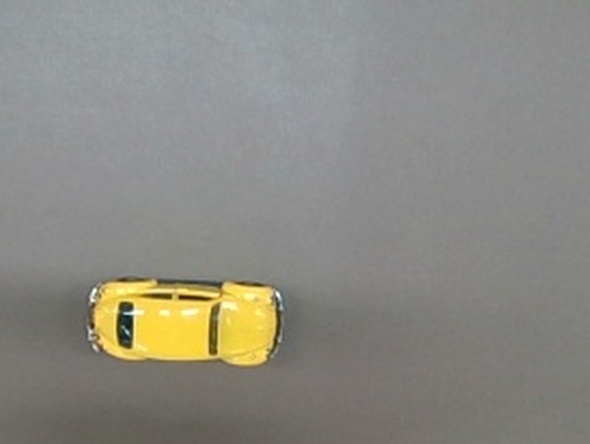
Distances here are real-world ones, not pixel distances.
Judging from the image, how far is the spot at (x=532, y=14) from the spot at (x=209, y=238)?
223 mm.

Judging from the image, how far is the spot at (x=308, y=356) from the spot at (x=380, y=175)?
115 mm.

Judging from the image, how far is the spot at (x=13, y=65) from the spot at (x=255, y=298)?
189 mm.

From where this photo was taken, how far away is the spot at (x=308, y=356)?
504 mm.

